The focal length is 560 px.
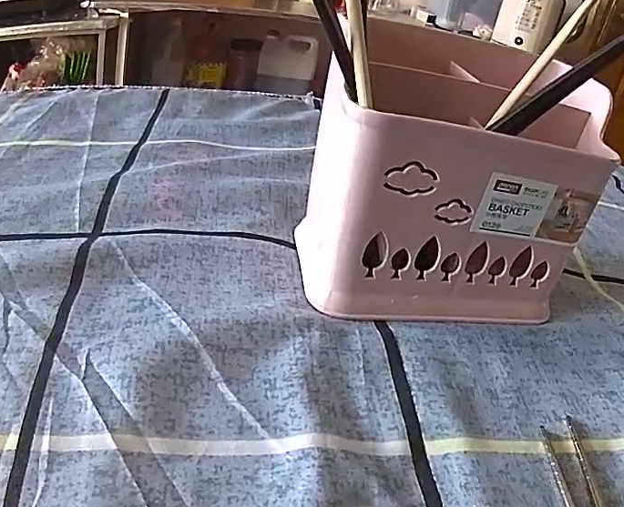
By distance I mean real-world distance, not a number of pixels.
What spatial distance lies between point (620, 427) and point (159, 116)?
455 millimetres

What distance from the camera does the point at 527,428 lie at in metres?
0.23

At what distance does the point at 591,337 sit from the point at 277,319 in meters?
0.18

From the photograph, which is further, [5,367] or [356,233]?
[356,233]

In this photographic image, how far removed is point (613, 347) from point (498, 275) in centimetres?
8.5

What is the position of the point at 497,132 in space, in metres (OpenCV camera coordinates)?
(0.082, -0.058, 0.244)

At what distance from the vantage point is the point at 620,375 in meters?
0.27

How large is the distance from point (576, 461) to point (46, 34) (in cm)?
126.6

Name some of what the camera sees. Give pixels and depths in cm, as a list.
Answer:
- pink divided chopstick basket (397, 218): 26.7 cm
- kettle (540, 5): 115.4 cm

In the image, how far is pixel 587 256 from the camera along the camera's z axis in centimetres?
38.7

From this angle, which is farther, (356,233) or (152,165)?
(152,165)

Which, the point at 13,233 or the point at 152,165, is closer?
the point at 13,233

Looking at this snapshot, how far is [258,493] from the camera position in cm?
18.9

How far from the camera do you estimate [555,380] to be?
0.26m

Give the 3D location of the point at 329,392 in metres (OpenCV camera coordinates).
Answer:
(0.007, 0.060, 0.236)

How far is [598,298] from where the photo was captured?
1.098 ft

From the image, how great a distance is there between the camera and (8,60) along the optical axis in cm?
121.1

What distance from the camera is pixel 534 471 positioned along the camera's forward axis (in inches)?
8.30
